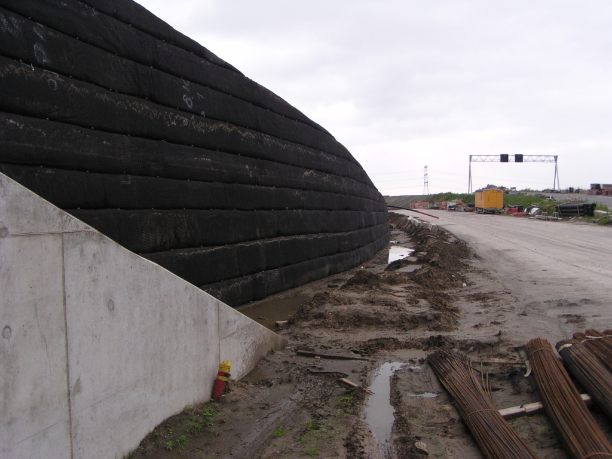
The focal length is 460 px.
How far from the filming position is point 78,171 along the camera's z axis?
5.15 meters

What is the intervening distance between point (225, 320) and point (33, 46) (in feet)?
11.4

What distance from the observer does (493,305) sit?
8336 millimetres

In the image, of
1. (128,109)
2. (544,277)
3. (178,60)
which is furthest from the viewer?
(544,277)

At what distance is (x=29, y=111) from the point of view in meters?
4.69

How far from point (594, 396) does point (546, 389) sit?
14.3 inches

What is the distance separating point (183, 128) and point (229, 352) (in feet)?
12.0

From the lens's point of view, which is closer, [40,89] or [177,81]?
[40,89]

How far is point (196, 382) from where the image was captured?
4156 mm

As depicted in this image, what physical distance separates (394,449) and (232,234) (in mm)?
4787

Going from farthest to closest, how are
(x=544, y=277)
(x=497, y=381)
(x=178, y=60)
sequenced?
(x=544, y=277) > (x=178, y=60) > (x=497, y=381)

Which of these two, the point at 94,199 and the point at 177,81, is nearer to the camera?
the point at 94,199

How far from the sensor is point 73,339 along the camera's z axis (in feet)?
9.43

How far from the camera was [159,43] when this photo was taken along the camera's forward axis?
6.60 meters

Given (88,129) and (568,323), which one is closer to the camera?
(88,129)

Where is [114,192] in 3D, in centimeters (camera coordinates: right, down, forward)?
(-232, -45, 557)

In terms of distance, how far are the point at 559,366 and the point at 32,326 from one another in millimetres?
4329

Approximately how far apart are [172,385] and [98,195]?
2.62 metres

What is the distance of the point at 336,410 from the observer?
14.1 feet

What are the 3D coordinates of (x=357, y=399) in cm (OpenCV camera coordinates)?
(51, 168, 454)

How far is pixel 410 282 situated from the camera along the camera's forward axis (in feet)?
33.4

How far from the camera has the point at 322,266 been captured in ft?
36.1

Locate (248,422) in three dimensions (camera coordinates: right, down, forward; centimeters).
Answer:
(-50, 169, 404)
